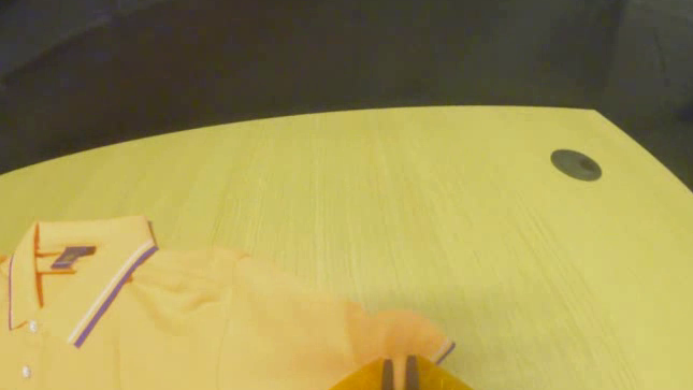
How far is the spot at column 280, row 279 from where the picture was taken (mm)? Approximately 196mm.
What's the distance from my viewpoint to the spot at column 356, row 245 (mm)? Its depth is about 214mm.
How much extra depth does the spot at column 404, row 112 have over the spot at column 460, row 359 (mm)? Roughly 228mm farther from the camera.
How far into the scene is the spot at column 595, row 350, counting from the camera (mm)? Depth: 130mm.
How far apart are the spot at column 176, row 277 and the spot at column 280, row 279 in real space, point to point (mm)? Around 75mm.
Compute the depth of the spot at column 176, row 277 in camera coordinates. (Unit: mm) Roughly 201mm.
